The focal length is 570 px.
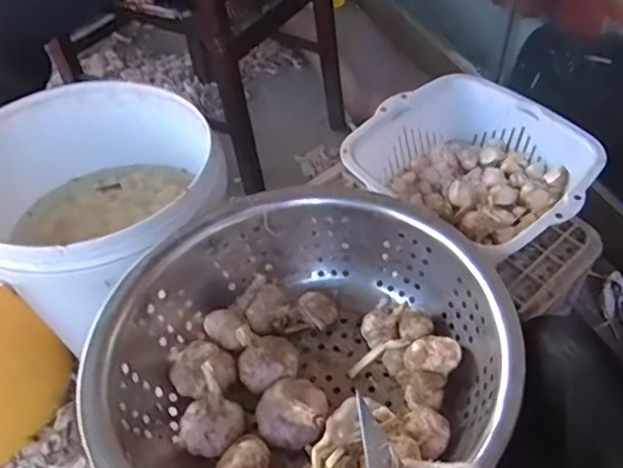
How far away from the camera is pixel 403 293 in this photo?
63.4cm

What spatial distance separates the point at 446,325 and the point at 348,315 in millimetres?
114

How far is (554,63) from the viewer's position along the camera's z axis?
932 millimetres

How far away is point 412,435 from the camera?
492 mm

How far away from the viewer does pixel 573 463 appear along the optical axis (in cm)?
41.0

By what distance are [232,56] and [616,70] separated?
0.605 metres

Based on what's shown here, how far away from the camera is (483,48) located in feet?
3.776

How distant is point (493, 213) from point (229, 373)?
372mm

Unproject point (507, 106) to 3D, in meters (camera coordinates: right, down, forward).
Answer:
(0.279, -0.180, 0.777)

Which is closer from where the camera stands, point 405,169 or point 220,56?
point 405,169

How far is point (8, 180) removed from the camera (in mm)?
851

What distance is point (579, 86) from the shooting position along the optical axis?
89.2cm

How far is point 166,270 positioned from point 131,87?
0.412 m

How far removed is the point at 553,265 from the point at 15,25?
816mm

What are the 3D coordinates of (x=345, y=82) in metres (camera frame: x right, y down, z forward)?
(0.092, -0.366, 1.404)

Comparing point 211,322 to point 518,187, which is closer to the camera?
point 211,322

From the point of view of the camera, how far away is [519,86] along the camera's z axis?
3.342ft

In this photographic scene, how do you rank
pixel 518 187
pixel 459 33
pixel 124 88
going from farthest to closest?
1. pixel 459 33
2. pixel 124 88
3. pixel 518 187

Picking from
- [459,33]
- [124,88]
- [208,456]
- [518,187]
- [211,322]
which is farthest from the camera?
[459,33]

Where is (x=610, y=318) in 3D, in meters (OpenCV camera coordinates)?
(0.473, 0.134, 0.826)

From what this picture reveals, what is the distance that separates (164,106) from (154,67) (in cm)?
78.0

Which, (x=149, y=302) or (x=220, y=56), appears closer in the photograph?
(x=149, y=302)

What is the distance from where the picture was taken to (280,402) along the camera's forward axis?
1.730 ft
